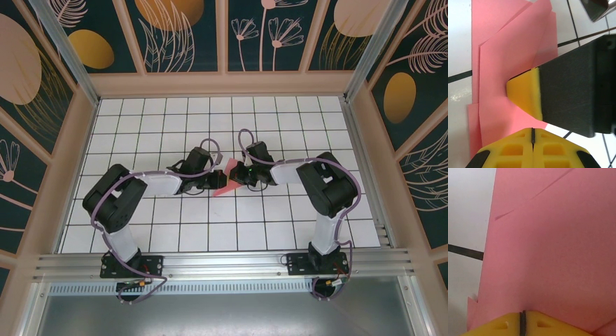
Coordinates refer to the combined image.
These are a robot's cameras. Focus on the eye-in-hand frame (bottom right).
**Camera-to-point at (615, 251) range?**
6.6 centimeters

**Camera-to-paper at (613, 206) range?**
6.3 centimeters

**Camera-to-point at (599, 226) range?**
6.7 centimeters

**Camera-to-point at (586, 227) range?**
7.0 centimeters

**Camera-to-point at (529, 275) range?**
9.0 centimeters

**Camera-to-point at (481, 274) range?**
11.1 centimeters

